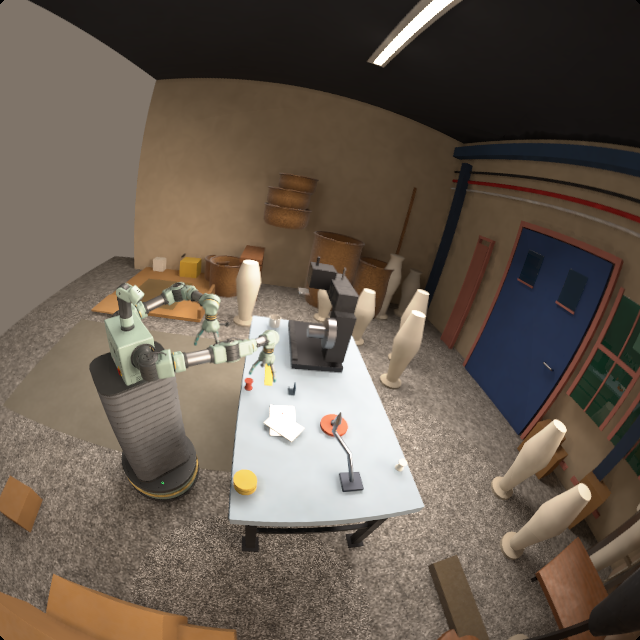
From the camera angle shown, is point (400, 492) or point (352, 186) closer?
point (400, 492)

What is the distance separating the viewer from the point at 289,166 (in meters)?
4.22

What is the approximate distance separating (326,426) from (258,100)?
501.1cm

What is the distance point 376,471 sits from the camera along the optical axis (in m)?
1.18

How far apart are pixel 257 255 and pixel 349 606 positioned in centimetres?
448.0

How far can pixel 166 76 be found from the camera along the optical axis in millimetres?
2843

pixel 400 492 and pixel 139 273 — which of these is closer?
pixel 400 492

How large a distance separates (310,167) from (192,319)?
10.612 ft

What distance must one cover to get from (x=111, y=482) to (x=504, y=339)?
4.53 meters

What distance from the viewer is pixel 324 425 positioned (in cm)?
137.9

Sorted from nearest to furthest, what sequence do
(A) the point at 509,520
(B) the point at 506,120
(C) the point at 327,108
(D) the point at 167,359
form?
(D) the point at 167,359, (A) the point at 509,520, (B) the point at 506,120, (C) the point at 327,108

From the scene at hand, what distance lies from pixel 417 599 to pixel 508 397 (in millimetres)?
2770

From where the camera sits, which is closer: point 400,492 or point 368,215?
point 400,492

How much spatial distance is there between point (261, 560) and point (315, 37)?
4.73 m

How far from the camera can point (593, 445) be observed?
1610mm

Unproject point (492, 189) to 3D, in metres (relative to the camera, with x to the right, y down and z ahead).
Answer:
(2.954, -2.235, 3.613)

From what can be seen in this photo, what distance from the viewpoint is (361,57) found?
2.18m

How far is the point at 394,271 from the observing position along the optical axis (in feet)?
14.53

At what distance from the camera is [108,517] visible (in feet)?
3.46

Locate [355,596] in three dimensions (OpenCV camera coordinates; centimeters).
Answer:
(21.8, 170.0, 103.3)

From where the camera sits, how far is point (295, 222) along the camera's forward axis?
13.319 ft

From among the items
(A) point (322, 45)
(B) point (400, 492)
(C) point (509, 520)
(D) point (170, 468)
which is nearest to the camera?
(B) point (400, 492)

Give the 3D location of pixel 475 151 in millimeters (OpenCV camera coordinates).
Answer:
(2824, -3060, 3689)
